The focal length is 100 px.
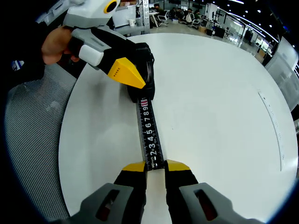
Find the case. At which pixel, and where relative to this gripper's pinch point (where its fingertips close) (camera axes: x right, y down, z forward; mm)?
(146,63), offset (-14, -136, 5)

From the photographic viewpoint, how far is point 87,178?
11.2cm

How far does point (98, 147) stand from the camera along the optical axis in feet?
0.45

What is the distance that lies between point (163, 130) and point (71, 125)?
18.9 centimetres

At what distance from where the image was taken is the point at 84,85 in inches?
8.36

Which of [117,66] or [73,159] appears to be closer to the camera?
[117,66]

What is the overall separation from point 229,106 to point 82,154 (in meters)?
0.30

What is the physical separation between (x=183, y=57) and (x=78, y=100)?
310 millimetres

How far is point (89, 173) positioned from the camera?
0.12 meters

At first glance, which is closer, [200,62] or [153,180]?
[153,180]

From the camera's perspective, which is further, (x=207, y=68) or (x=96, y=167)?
(x=207, y=68)

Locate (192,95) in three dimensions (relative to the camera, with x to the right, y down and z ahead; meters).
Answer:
(0.077, -0.036, 0.179)

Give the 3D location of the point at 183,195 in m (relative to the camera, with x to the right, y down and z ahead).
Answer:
(0.021, 0.055, 0.048)

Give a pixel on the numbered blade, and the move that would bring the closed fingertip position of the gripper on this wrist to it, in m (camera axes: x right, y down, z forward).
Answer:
(150,133), offset (-0.008, -0.037, 0.004)

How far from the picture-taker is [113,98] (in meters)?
0.18

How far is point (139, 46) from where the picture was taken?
12.6 centimetres

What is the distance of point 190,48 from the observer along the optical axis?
287 millimetres

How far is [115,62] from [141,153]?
0.410ft

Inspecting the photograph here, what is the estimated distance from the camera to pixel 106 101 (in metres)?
0.18
